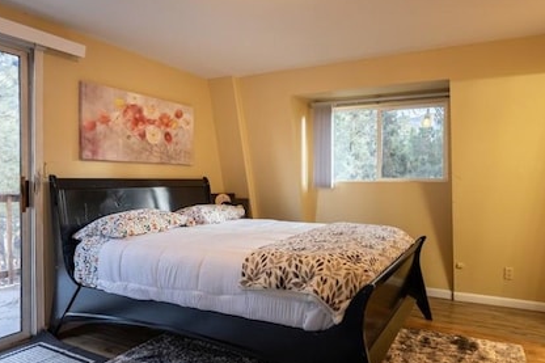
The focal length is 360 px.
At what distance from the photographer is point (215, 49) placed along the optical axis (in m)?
3.47

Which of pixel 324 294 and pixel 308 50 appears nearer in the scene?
pixel 324 294

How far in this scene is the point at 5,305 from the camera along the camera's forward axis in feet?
9.91

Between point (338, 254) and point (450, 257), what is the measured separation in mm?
2322

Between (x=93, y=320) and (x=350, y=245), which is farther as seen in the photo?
(x=93, y=320)

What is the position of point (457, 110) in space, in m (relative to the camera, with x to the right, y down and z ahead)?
(1.82, -0.69, 3.26)

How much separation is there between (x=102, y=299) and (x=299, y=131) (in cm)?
264

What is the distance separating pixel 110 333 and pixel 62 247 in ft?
2.60

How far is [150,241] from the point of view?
267 centimetres

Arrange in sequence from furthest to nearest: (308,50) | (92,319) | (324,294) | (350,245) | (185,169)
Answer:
(185,169)
(308,50)
(92,319)
(350,245)
(324,294)

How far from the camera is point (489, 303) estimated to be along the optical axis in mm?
3305

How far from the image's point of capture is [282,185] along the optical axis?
4.47m

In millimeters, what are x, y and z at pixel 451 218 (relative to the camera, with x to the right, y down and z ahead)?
(1955, 399, 3656)

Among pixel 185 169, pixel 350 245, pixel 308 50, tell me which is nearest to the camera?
pixel 350 245

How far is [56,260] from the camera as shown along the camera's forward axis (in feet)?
10.2

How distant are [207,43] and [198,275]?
2139mm

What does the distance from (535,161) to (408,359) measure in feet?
7.03

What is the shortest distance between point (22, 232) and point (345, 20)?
2.99 meters

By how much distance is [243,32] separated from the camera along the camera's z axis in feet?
9.98

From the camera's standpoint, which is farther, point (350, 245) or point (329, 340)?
point (350, 245)

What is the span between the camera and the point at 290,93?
4.09m

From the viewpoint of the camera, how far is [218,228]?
10.7 feet

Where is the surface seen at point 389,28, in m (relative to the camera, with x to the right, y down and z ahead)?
(0.98, -1.27, 2.83)
